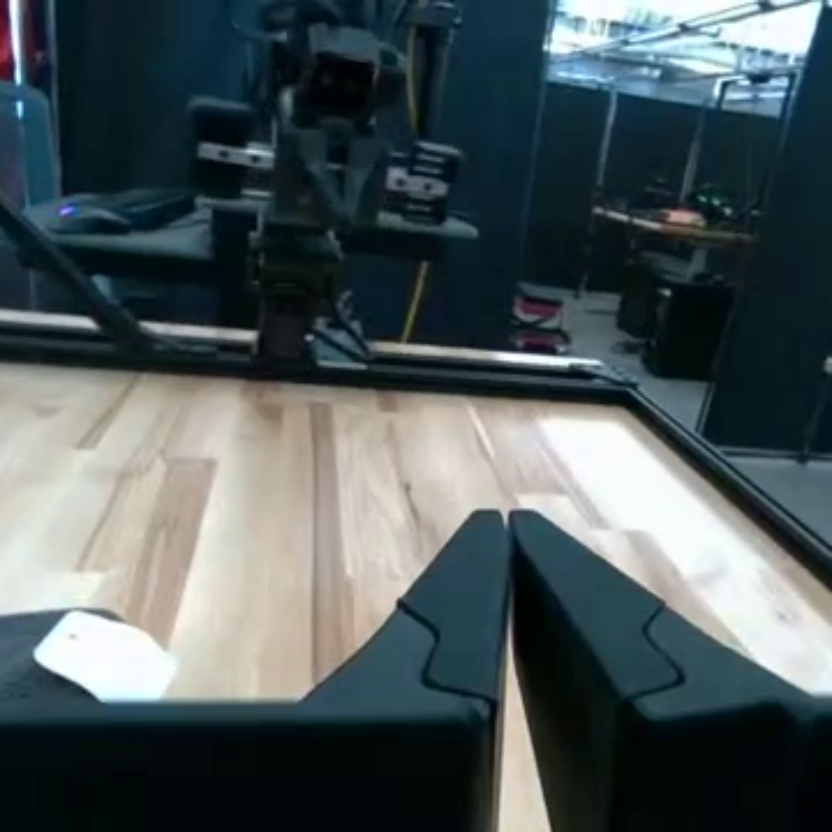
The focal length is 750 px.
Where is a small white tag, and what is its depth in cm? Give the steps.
Pixel: (98, 650)
Opposite edges: (56, 628), (164, 690)
Size in pixels = √((164 - 56)² + (690 - 628)²) = 125 px
Physical size ≈ 4.7 cm
Distance = focal length × physical size / size in pixels = 750 × 4.7 / 125 = 28.2 cm
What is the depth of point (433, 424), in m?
0.68
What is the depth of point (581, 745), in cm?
7.0
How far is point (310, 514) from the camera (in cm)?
48.8
